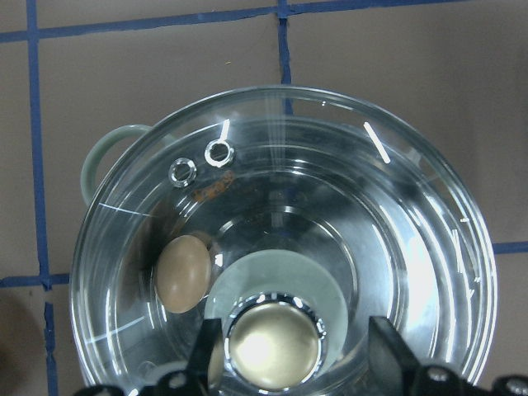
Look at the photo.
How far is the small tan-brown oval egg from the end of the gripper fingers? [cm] 14.4 centimetres, roughly.
